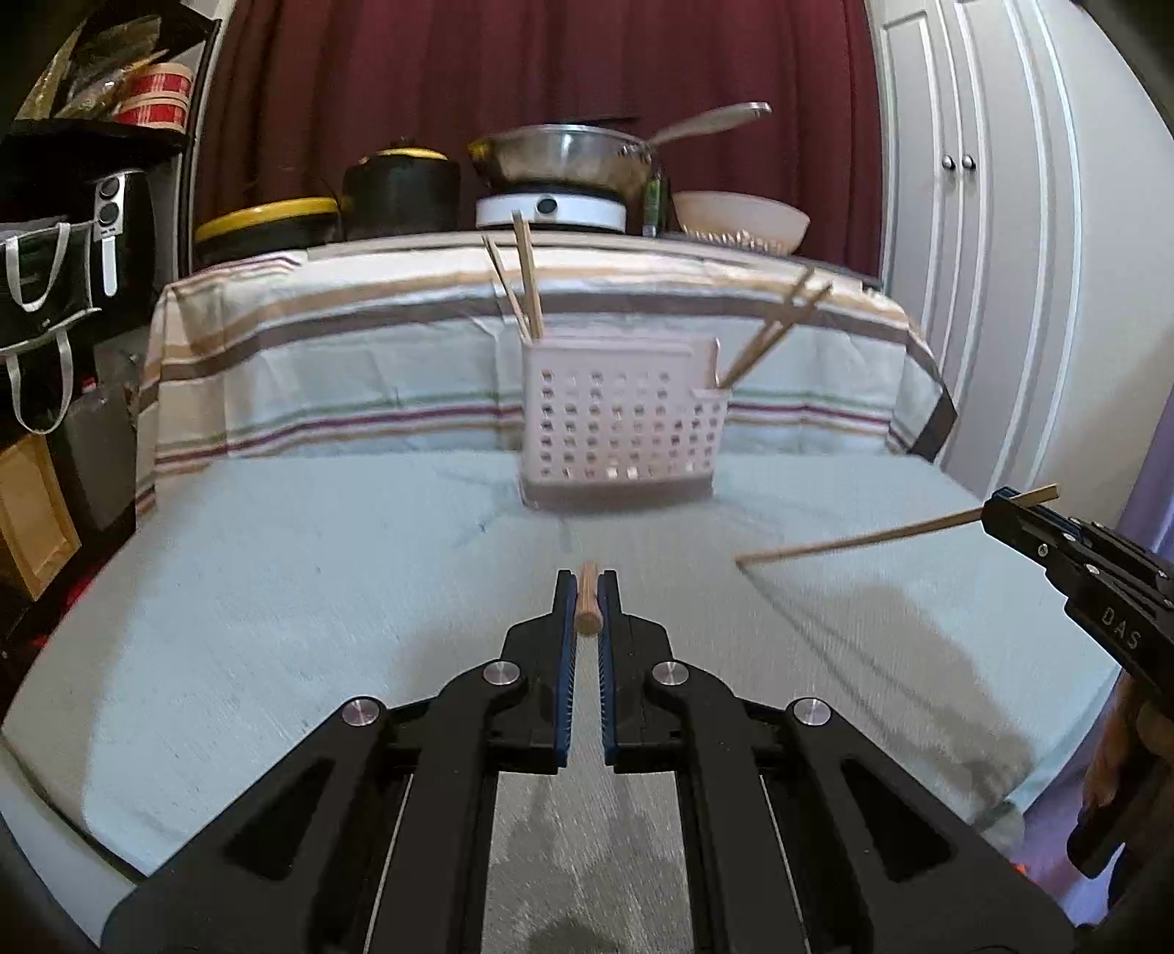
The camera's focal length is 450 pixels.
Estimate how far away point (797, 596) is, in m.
0.300
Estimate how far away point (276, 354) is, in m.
0.496
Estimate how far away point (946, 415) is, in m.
0.581
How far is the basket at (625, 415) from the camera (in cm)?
39.8
